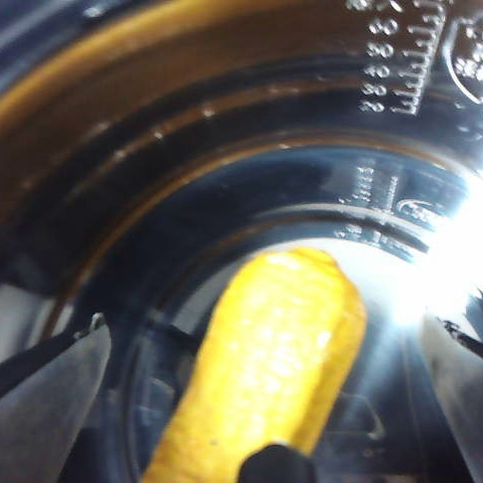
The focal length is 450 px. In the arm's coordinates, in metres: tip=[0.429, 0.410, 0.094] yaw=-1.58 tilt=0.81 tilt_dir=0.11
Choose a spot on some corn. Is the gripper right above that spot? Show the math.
Corn: at (270, 371)
Going straight down, the gripper lands at: (268, 327)
Error right in the picture ≈ 0.002 m
Error up in the picture ≈ -0.016 m
Picture right, in the arm's axes = (cos(yaw), sin(yaw)) = (cos(-1.58), sin(-1.58)) = (-0.009, -1.000)
Picture up, in the arm's axes = (-sin(yaw), cos(yaw)) = (1.000, -0.009)
Move = error right × picture right + error up × picture up = 0.002 × (-0.009, -1.000) + (-0.016) × (1.000, -0.009) = (-0.016, -0.002) m
New position = tip + move = (0.429, 0.410) + (-0.016, -0.002) = (0.413, 0.408) m
Distance to move = √((-0.016)² + (-0.002)²) = 0.016 m
Lined up (within 0.02 m)? 0.016 < 0.02, so yes
